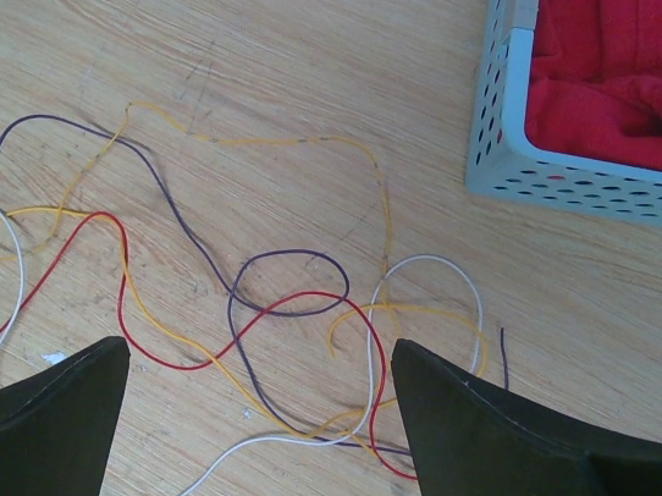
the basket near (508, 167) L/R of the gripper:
Right
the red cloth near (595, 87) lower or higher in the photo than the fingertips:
Higher
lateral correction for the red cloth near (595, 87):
0.18 m to the right
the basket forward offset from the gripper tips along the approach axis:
0.13 m
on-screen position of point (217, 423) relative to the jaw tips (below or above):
Below
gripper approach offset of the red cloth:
0.17 m
